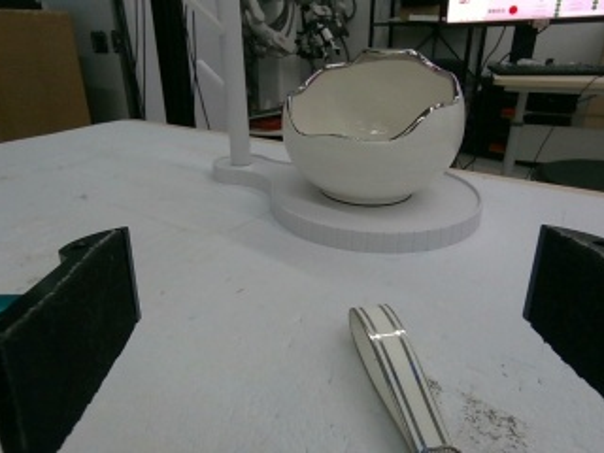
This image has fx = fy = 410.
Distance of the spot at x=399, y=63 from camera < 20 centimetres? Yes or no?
no
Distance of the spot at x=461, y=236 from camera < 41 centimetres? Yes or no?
yes
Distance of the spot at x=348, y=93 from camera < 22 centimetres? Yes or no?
no
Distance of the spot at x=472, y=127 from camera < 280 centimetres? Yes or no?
yes
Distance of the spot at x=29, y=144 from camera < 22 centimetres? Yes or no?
no
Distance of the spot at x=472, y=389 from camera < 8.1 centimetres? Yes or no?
no
